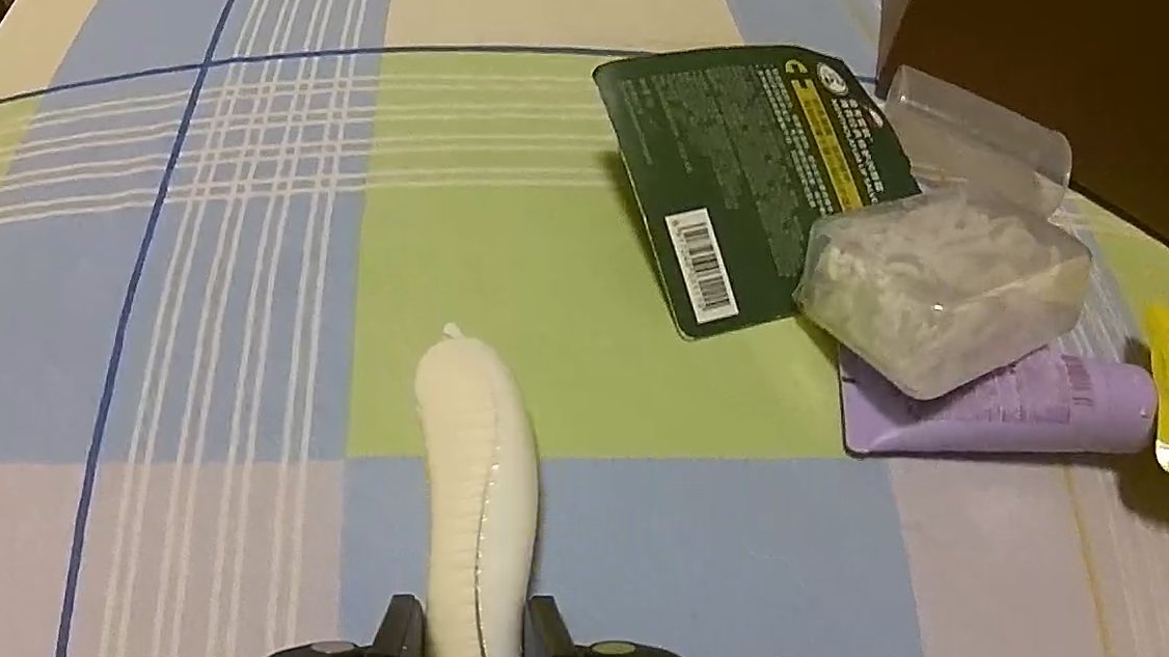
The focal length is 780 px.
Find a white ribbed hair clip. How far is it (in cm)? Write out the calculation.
Location: (477, 522)
Endpoints: (427, 576), (533, 572)
Size in pixels = √((533 - 427)² + (576 - 572)²) = 106 px
Actual size ≈ 2.1 cm
Depth = focal length × actual size / size in pixels = 780 × 2.1 / 106 = 15.5 cm
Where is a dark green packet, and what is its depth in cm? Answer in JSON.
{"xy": [740, 180], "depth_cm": 21.2}
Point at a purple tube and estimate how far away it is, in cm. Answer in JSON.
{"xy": [1000, 410], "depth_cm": 18.0}
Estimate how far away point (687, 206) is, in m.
0.21
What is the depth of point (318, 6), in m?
0.28
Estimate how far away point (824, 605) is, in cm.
17.5
